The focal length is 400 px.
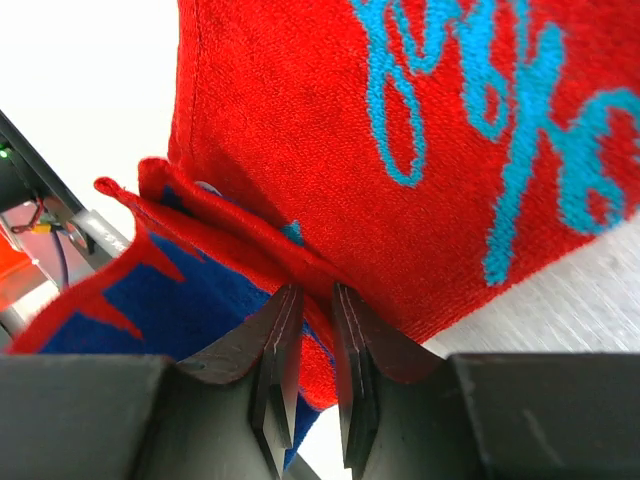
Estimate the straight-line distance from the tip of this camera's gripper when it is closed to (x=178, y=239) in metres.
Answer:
0.071

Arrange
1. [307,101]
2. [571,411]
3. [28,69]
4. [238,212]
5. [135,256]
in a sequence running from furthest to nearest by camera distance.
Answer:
1. [28,69]
2. [135,256]
3. [238,212]
4. [307,101]
5. [571,411]

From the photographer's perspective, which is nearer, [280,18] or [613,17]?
[613,17]

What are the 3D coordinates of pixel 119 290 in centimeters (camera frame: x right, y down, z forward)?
(-8.9, 2.3, 17.6)

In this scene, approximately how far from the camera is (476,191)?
0.093 m

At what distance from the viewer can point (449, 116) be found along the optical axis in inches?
3.48

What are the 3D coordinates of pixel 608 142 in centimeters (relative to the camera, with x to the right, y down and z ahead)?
(5.4, -1.8, 7.2)

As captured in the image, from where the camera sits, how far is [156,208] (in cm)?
16.5

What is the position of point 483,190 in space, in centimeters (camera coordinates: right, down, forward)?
(3.9, -1.1, 9.2)

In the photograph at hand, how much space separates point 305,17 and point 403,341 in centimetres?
8.3

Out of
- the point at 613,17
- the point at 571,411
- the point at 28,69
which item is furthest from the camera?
the point at 28,69

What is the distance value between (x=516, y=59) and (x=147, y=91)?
0.148 m

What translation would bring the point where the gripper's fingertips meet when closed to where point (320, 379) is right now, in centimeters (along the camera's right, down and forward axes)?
(0.4, 3.9, 1.1)

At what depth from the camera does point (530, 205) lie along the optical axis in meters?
0.086

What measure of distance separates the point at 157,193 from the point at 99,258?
0.911 ft

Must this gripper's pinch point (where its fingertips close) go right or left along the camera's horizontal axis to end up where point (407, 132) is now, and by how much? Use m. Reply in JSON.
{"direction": "right", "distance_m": 0.025}

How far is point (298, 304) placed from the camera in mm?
128

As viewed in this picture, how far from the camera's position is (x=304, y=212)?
0.433ft

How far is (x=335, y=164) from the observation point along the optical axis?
11.5 cm

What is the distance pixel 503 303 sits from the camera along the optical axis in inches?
4.27

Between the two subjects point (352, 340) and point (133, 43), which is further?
point (133, 43)

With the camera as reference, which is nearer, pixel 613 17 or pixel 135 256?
pixel 613 17

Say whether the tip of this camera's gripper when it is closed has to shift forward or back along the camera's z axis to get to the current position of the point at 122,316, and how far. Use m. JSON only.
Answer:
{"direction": "forward", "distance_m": 0.022}

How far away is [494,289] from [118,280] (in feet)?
0.512

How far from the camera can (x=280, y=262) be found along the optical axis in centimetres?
14.8

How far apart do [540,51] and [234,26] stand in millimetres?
83

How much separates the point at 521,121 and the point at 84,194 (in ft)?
1.080
